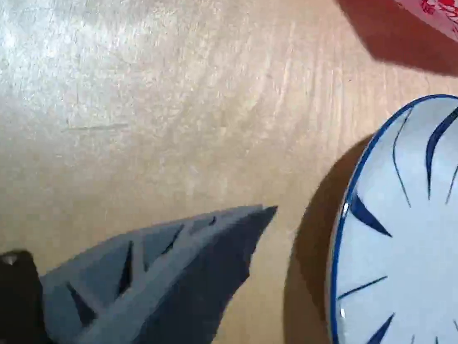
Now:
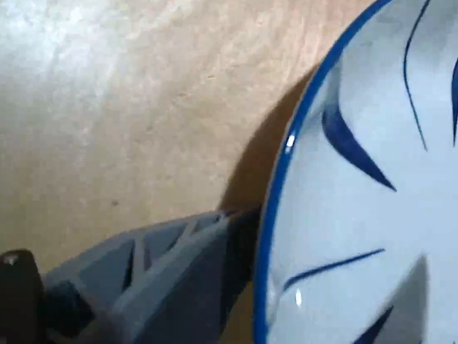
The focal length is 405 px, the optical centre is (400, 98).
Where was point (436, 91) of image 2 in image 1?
[415, 166]
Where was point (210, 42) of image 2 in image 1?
[277, 158]
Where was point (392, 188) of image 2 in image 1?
[389, 235]
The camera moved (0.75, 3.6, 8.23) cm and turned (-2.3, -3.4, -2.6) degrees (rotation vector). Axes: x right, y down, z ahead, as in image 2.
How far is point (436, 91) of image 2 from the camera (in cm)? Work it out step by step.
In image 1: (415, 166)
Lens distortion: small
With the camera's turn undone = (415, 166) rotated by (2.3, 3.4, 2.6) degrees = (436, 151)
Disparity in y = 151 - 91 = 60 px
Pixels from centre = 151 - 98 = 53 px
Depth = (focal length * move down - pixels from centre * move ahead) / disparity = (405 * 3.6 - 53 * 8.23) / 60 = (1458 - 436.19) / 60 = 1021.81 / 60 = 17.0 cm
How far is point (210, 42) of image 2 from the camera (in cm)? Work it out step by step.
In image 1: (277, 158)
Lens distortion: too large to triangulate
Depth ~ 11.8 cm
